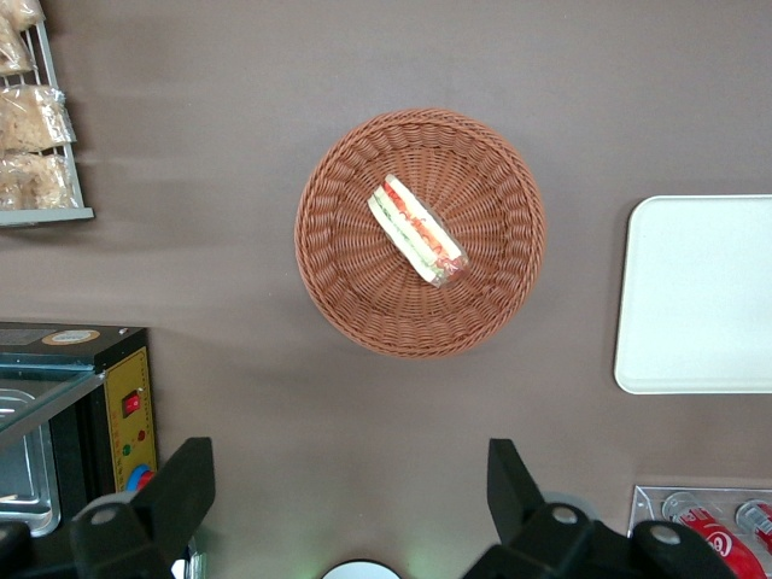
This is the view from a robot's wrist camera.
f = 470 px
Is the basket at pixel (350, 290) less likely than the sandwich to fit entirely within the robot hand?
yes
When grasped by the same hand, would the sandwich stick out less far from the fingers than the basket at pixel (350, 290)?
yes
